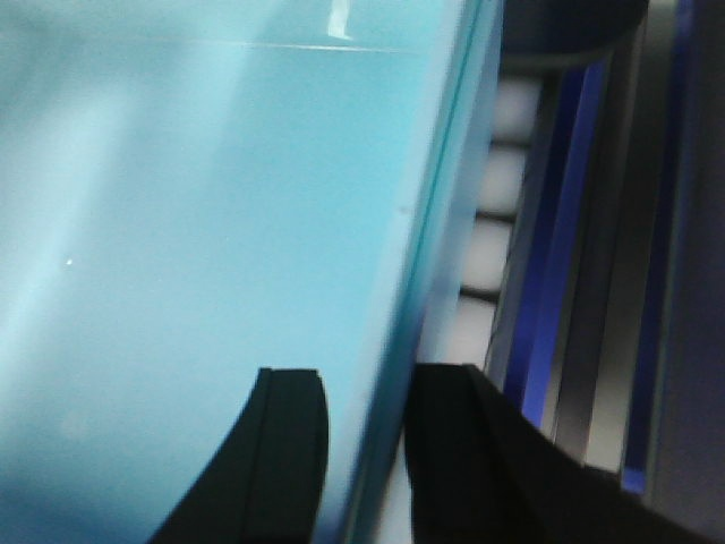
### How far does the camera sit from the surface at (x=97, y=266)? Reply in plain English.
Measured from the camera, the surface at (x=97, y=266) is 234 millimetres away.

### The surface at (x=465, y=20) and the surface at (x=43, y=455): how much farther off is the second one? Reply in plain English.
In this image, the surface at (x=43, y=455) is behind the surface at (x=465, y=20) by roughly 95 millimetres.

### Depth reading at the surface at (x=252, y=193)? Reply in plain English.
The range from the camera to the surface at (x=252, y=193) is 226 millimetres.

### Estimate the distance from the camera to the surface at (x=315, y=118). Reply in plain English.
Measured from the camera, the surface at (x=315, y=118) is 230 millimetres away.

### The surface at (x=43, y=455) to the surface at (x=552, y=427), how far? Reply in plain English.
The 3D distance between the surface at (x=43, y=455) and the surface at (x=552, y=427) comes to 203 millimetres.

